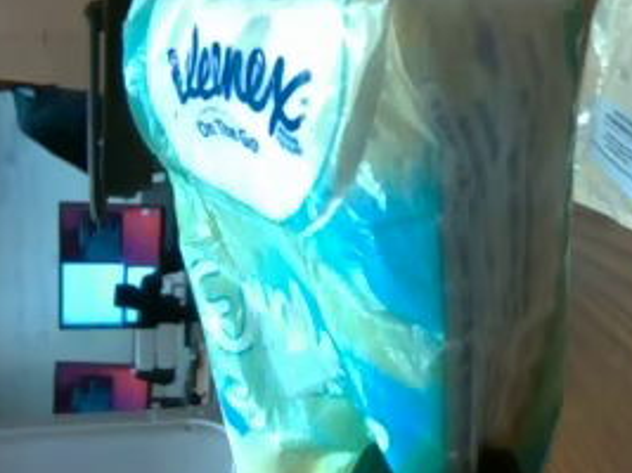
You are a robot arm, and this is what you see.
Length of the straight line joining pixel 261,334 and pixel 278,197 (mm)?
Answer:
Around 28 millimeters
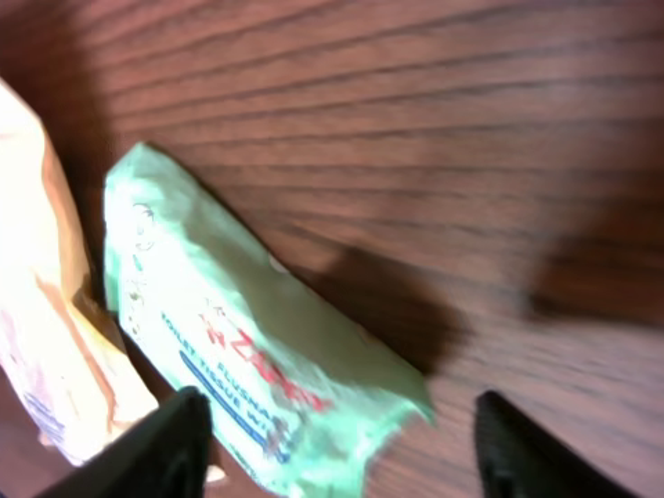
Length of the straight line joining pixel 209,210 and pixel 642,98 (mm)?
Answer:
Around 114 millimeters
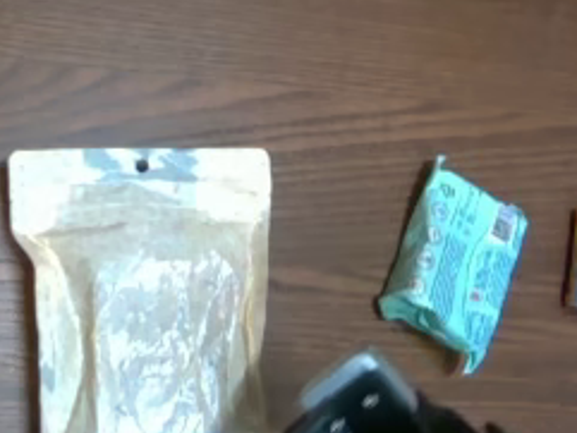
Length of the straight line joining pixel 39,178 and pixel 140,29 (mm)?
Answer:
Around 127 millimeters
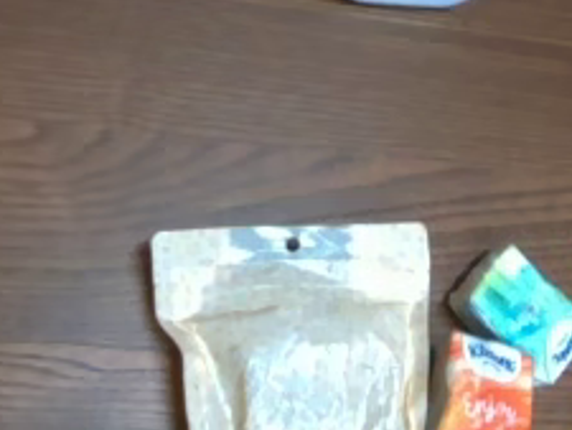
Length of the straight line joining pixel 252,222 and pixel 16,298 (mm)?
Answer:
Around 139 millimeters
